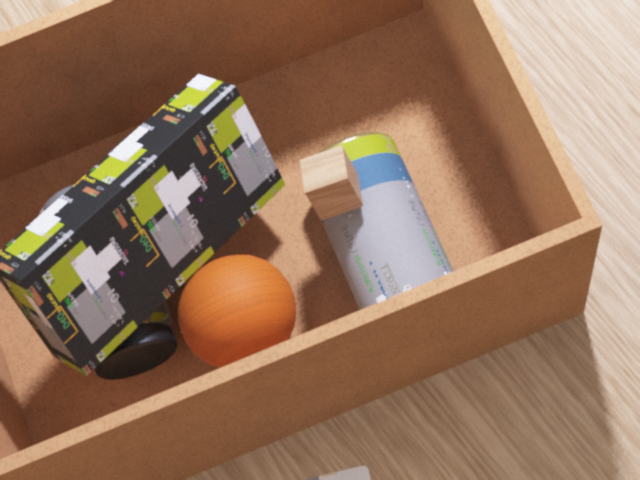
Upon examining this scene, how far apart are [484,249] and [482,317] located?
0.366 ft

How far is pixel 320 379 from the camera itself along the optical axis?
0.895 m

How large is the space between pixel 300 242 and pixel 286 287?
0.234ft

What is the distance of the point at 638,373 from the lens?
976 mm

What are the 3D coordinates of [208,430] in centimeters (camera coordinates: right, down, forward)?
(-6.7, 11.5, 90.1)

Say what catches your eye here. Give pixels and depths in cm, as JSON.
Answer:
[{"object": "can", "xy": [384, 225], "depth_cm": 95.5}, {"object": "cube", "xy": [331, 182], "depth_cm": 93.2}]

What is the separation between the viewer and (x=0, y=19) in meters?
1.115

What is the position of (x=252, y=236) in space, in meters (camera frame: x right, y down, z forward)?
(-0.047, -0.002, 1.033)

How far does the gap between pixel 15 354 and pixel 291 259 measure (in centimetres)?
19.9

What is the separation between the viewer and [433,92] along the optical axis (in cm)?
105.5

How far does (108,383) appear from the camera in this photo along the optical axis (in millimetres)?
1008

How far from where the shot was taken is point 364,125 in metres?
1.052

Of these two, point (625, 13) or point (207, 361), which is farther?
point (625, 13)

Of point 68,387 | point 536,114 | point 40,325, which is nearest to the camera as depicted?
point 536,114

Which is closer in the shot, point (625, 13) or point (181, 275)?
point (181, 275)

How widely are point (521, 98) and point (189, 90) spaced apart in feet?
0.725

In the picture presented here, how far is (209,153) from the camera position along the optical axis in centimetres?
94.5

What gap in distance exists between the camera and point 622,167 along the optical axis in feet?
3.361
